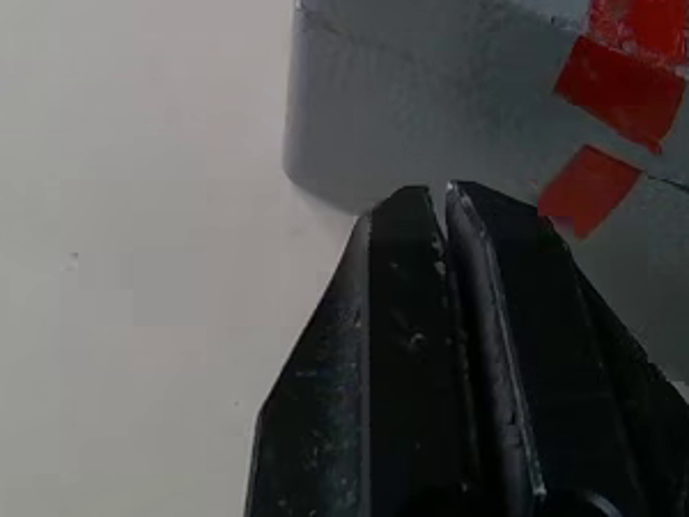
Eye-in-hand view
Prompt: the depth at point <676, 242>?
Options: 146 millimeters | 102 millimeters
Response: 102 millimeters

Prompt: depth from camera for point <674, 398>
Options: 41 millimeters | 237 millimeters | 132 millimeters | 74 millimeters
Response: 74 millimeters

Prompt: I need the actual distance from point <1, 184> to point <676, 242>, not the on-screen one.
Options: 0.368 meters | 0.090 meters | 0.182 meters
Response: 0.090 meters

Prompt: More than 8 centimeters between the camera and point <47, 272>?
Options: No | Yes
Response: Yes

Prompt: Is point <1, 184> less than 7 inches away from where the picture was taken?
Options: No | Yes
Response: Yes

